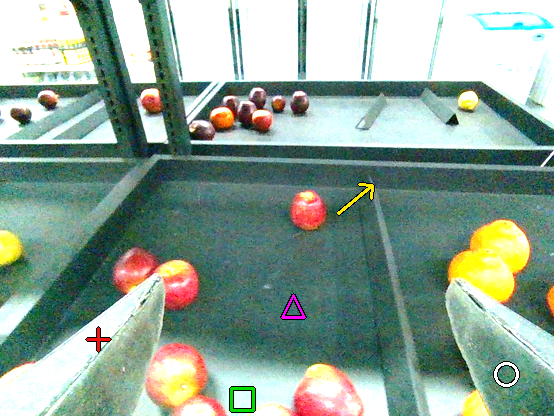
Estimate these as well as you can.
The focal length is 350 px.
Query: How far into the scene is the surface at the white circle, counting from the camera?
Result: Approximately 0.077 meters
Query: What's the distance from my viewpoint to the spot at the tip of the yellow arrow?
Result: Approximately 0.801 meters
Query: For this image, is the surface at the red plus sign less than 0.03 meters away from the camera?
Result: Nope
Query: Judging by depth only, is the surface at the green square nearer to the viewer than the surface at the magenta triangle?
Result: Yep
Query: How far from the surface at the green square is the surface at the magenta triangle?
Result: Approximately 0.188 meters
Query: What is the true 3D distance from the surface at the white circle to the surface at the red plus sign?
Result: Approximately 0.090 meters
